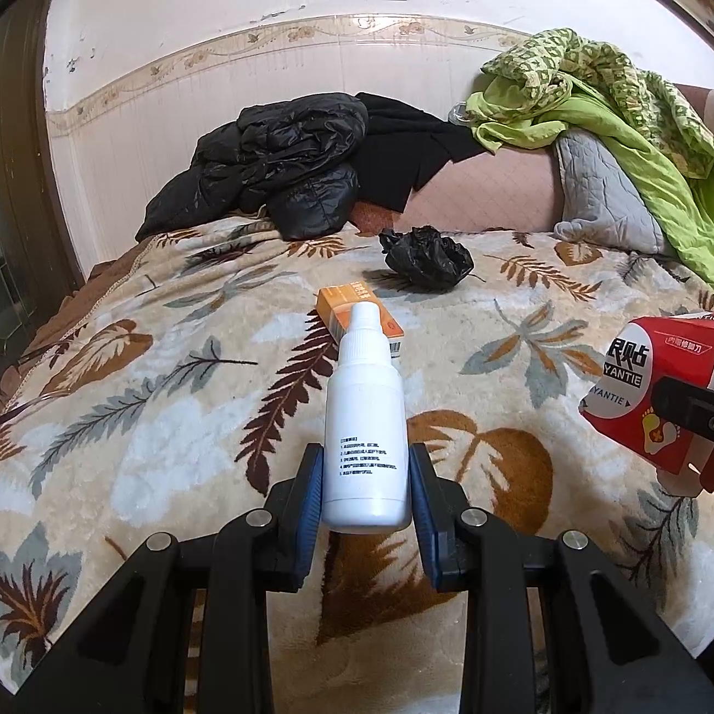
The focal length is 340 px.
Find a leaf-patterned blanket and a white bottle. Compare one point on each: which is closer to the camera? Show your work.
Leaf-patterned blanket: at (190, 380), depth ≈ 24.5 cm
White bottle: at (367, 497), depth ≈ 9.4 cm
Compare the depths: 9.4 < 24.5
Answer: white bottle
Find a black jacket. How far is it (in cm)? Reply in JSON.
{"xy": [281, 157], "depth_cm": 52.9}
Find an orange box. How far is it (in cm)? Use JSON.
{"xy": [336, 298], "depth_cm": 31.4}
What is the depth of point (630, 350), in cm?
12.7
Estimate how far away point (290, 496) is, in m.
0.088
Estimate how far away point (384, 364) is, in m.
0.126
